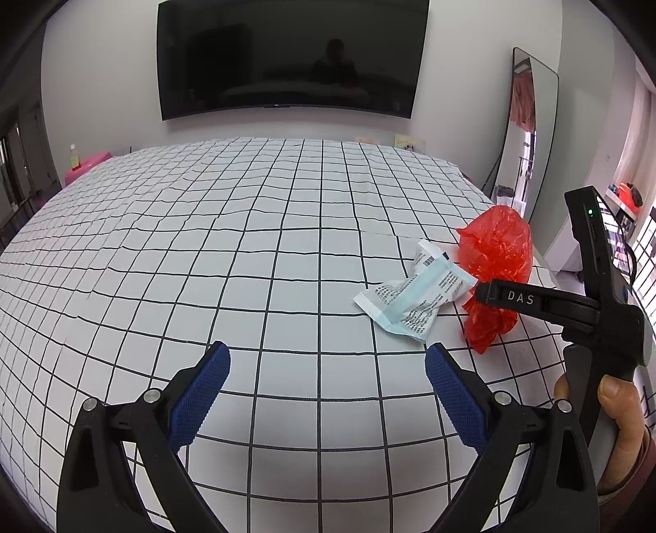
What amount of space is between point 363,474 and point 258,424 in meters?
0.080

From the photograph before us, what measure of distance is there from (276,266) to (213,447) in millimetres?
181

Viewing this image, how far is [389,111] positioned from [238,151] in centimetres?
98.2

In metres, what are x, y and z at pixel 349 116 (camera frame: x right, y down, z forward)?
(0.113, -0.850, 1.158)

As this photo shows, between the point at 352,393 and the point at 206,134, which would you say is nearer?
the point at 352,393

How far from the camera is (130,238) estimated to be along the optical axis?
0.885ft

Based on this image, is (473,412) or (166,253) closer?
(473,412)

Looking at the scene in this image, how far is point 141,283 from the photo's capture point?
0.223 metres

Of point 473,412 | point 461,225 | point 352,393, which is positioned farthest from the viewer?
point 461,225

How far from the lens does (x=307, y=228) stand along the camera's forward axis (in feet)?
0.983

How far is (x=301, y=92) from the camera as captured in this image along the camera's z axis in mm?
1018

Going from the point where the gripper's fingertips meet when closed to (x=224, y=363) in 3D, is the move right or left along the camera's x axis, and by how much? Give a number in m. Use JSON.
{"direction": "left", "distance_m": 0.046}

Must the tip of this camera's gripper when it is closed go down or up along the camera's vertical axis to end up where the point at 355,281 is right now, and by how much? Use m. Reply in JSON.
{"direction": "up", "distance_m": 0.028}

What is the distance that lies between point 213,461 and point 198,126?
1573 mm

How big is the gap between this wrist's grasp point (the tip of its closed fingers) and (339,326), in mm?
83

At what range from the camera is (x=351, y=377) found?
181mm

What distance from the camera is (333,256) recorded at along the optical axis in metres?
0.272

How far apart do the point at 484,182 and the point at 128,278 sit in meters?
1.813

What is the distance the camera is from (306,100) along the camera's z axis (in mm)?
1050

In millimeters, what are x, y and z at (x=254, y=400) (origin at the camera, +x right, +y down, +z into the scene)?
(-54, 92, 161)

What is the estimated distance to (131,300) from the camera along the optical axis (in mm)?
205

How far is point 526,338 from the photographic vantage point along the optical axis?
0.209 meters

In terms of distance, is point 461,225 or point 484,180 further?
point 484,180

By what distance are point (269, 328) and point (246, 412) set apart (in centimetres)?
7.4

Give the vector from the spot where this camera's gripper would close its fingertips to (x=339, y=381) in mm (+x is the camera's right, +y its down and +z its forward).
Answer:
(9, 46, 47)

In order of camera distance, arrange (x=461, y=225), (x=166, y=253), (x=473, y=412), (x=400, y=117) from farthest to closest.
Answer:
(x=400, y=117) > (x=461, y=225) > (x=166, y=253) > (x=473, y=412)

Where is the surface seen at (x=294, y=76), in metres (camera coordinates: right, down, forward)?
(-0.166, -0.980, 0.950)
